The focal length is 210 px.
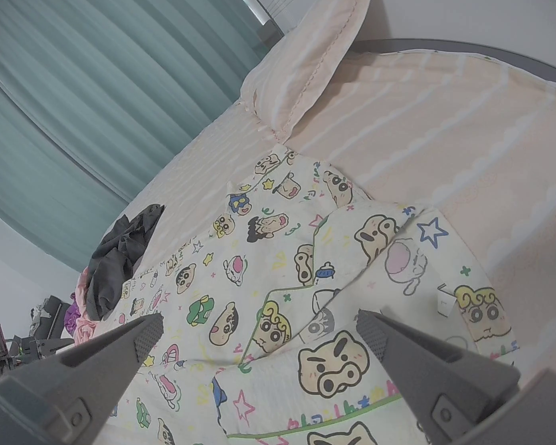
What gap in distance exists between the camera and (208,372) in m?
0.173

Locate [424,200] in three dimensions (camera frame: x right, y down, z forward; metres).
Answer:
(0.146, -0.020, 0.183)

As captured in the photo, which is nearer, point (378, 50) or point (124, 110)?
point (378, 50)

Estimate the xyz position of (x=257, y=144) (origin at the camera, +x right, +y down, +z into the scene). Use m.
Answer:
(-0.048, -0.189, 0.476)

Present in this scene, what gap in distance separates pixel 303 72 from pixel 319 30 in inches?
4.10

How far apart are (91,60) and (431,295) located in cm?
192.9

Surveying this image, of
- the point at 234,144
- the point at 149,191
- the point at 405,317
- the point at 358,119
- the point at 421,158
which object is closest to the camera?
the point at 405,317

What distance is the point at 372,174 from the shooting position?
0.237 m

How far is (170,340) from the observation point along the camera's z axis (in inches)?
9.61

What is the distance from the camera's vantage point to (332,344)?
0.448ft

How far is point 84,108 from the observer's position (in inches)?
39.07

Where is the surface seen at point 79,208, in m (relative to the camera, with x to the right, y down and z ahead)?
(-1.849, -0.117, 1.411)

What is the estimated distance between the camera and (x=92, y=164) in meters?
1.258

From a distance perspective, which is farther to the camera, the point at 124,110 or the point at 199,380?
the point at 124,110

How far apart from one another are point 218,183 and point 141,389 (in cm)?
43.3

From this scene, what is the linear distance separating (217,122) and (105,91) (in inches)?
38.59

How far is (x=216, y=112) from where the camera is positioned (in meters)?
1.371

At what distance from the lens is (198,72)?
1.155 metres

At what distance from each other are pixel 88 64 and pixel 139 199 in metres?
1.083

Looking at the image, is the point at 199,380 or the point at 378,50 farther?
the point at 378,50

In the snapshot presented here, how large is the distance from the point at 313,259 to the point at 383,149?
171mm

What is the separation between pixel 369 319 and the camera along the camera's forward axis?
8.5cm

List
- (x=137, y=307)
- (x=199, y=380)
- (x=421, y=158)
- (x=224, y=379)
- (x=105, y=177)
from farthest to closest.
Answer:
(x=105, y=177)
(x=137, y=307)
(x=421, y=158)
(x=199, y=380)
(x=224, y=379)
